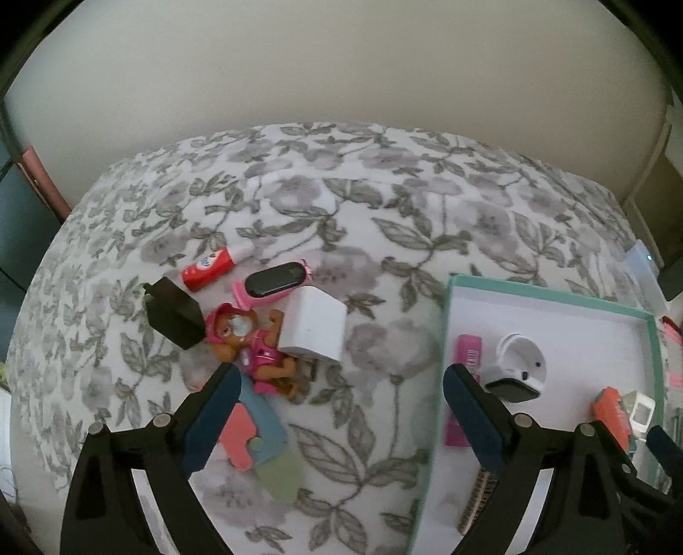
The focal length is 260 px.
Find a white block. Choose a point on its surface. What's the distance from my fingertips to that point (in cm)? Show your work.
Where the fingertips would meet: at (340, 362), depth ≈ 13.1 cm
White block: at (314, 322), depth ≈ 16.6 cm
Forward = object depth - fingertip depth = 16.6 - 13.1 = 3.5 cm
Right of the fingertips ≈ -1.6 cm
Down from the fingertips ≈ -1.6 cm
Total distance = √(forward² + right² + down²) = √(3.5² + (-1.6)² + (-1.6)²) = 4.2 cm
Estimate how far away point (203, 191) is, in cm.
31.3
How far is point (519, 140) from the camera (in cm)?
32.2
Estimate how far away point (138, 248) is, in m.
0.263
